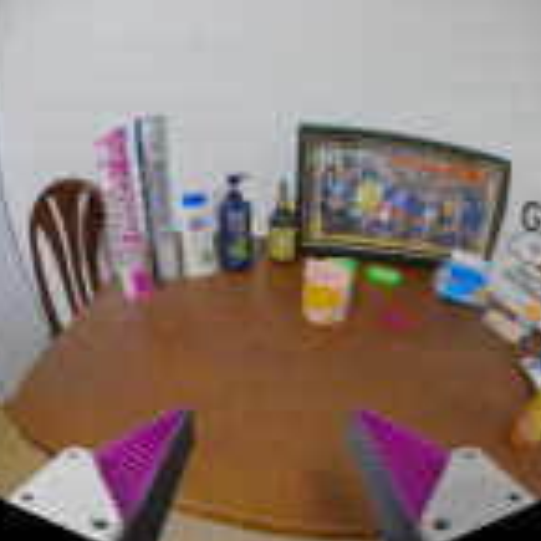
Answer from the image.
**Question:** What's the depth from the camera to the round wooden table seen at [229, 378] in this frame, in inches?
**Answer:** Seen from the camera, the round wooden table seen at [229, 378] lies at a depth of 21.1 inches.

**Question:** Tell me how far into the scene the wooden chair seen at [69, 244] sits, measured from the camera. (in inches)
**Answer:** The camera sees the wooden chair seen at [69, 244] at a depth of 42.6 inches.

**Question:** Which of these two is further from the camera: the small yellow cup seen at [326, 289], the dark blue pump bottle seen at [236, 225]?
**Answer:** As for the small yellow cup seen at [326, 289] and the dark blue pump bottle seen at [236, 225], the farther away is the dark blue pump bottle.

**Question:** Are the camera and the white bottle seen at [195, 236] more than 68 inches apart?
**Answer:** No

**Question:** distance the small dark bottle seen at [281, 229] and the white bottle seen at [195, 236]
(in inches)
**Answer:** A string stretched from the small dark bottle seen at [281, 229] to the white bottle seen at [195, 236] would measure 8.3 inches.

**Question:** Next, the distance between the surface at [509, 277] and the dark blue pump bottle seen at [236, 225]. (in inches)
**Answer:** Measured in 3D, the distance from the surface at [509, 277] to the dark blue pump bottle seen at [236, 225] is 28.4 inches.

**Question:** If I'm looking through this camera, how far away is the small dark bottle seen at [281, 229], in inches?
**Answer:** The small dark bottle seen at [281, 229] appears at a camera distance of 31.8 inches.

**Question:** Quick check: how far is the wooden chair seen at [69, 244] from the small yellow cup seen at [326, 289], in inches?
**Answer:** Straight-line distance, the wooden chair seen at [69, 244] to the small yellow cup seen at [326, 289]: 39.8 inches.

